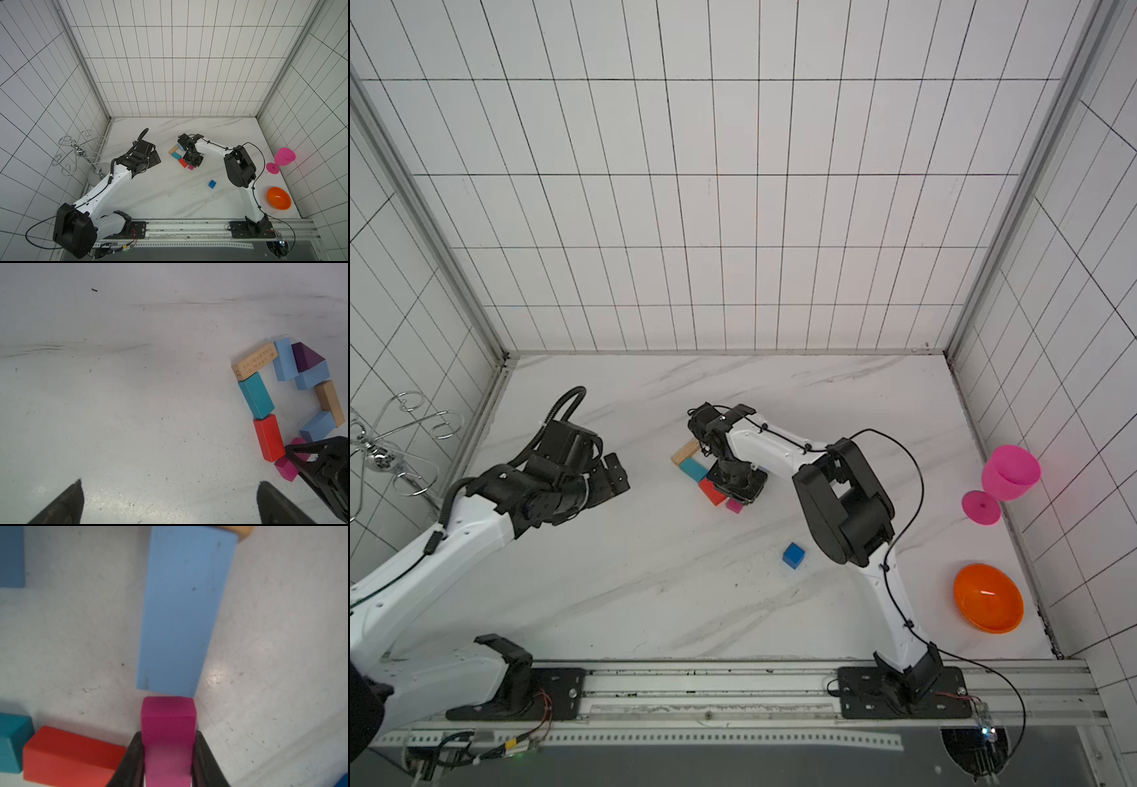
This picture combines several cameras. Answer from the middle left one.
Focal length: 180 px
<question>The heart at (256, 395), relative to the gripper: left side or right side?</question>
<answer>Right</answer>
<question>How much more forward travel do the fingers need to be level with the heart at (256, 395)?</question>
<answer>~6.3 inches</answer>
